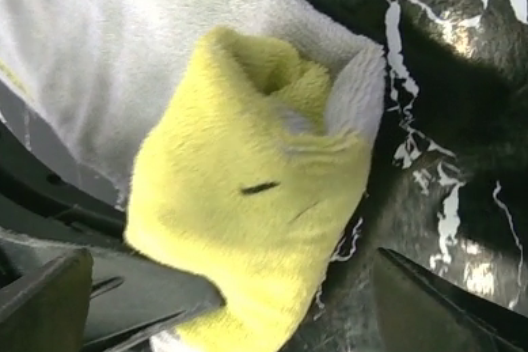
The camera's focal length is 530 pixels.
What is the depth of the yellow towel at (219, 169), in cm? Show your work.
Physical size ≈ 6.2 cm
Edges: (148, 136), (343, 228)
Size in the image = √((343 − 148)² + (228 − 136)²) = 216 px
Depth = focal length × physical size / size in the image = 530 × 6.2 / 216 = 15.2 cm
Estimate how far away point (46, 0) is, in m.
0.253
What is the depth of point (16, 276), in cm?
19.0
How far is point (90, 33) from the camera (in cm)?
23.8
